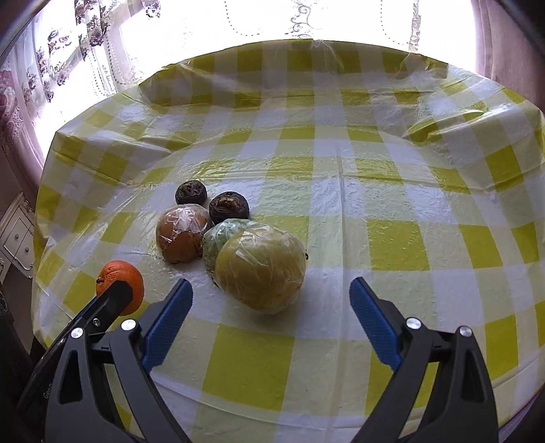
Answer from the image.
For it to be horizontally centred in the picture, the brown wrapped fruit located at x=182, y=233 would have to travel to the right.
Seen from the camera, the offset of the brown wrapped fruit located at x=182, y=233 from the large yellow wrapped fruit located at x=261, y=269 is 0.071m to the left, 0.018m up and 0.052m forward.
